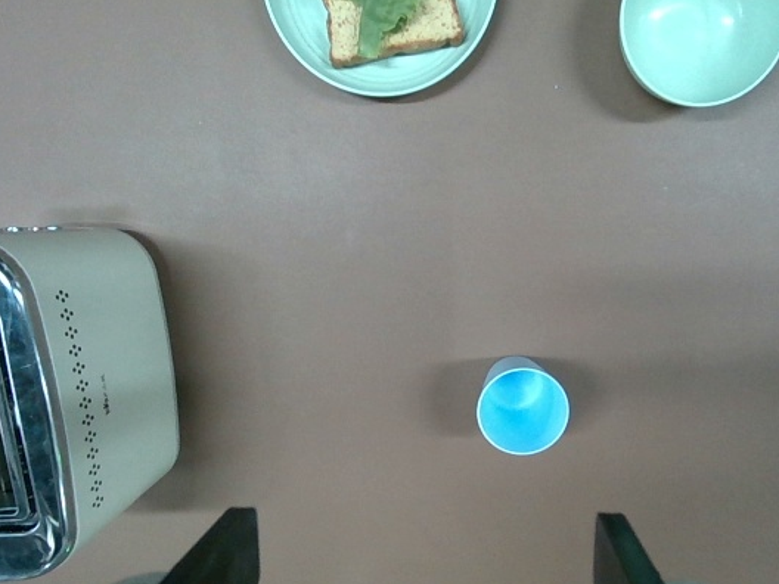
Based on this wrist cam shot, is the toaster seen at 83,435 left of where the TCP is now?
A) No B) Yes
B
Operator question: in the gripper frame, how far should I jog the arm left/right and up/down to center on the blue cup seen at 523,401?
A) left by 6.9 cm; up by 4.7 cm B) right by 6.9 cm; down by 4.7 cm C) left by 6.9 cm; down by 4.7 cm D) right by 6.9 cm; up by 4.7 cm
B
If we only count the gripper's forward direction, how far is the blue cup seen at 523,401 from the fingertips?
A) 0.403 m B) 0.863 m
A
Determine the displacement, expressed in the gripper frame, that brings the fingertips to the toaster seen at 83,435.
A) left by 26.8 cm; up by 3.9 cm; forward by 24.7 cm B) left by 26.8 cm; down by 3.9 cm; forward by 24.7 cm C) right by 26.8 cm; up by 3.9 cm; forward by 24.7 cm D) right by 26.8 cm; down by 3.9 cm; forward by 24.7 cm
B
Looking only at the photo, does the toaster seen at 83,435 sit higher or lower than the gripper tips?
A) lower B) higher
B
